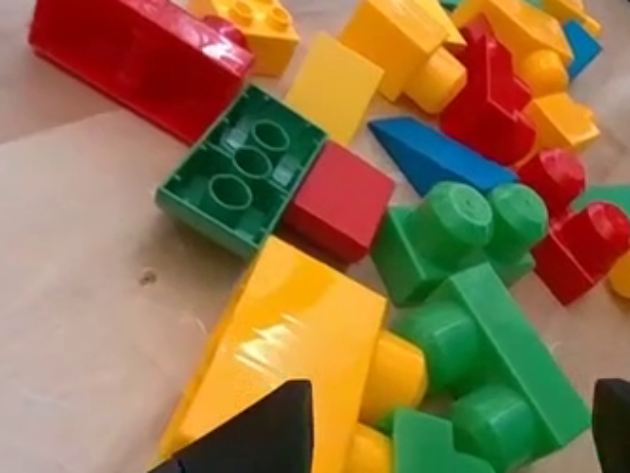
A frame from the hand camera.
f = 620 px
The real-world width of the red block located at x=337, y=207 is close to 2.9cm.
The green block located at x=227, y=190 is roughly 3.2cm across.
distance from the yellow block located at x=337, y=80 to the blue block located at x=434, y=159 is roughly 5.1cm
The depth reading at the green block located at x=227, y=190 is 18.5cm.
